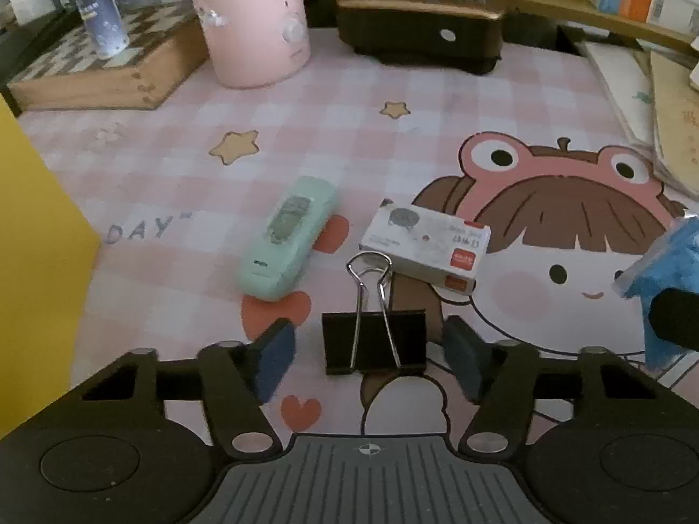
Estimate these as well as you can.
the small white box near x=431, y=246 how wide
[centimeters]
3.3 centimeters, roughly.
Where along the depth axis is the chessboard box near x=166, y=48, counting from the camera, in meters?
About 0.289 meters.
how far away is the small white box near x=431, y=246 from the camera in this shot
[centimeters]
Estimated at 17.8 centimeters.
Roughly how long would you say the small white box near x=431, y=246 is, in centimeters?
I'd guess 5.4 centimeters.
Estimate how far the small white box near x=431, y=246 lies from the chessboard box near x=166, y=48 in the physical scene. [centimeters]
Close to 28.5 centimeters.
